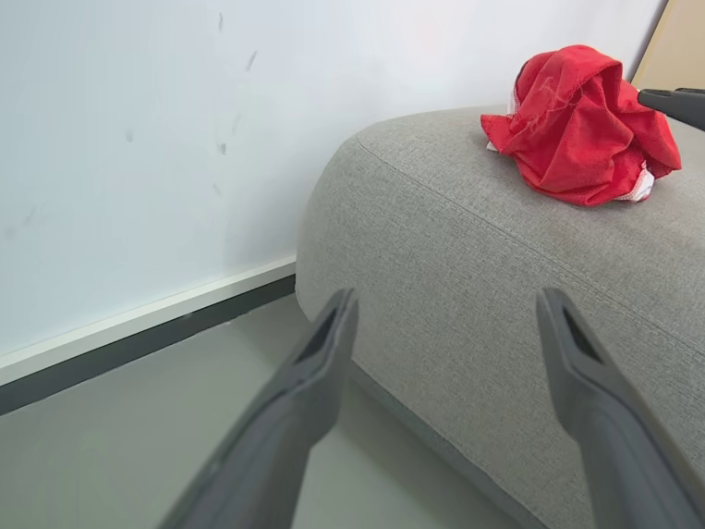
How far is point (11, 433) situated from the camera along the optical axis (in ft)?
1.66

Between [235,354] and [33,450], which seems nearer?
[33,450]

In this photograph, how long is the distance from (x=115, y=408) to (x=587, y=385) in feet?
1.89

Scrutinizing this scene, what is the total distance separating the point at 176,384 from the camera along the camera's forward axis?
580 millimetres

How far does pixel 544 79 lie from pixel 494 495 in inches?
15.72

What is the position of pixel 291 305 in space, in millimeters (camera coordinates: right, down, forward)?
(-88, 63, 712)

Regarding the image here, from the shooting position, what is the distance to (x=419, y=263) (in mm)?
404

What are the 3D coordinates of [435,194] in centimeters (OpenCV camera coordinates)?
(7.6, -6.3, 40.2)

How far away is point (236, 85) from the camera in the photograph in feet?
1.68

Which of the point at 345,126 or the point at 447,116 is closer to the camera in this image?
the point at 447,116

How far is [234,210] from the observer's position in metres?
0.59

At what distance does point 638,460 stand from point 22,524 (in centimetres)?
54.4

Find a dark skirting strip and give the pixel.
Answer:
[74, 373]

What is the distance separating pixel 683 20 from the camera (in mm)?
954

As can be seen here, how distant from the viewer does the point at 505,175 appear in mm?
400

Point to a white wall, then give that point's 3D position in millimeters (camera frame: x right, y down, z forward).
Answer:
(82,119), at (-229, -124, 436)

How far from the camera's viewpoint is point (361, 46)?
0.59m

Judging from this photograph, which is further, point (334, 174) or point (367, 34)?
point (367, 34)

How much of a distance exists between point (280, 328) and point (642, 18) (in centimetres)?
126.2
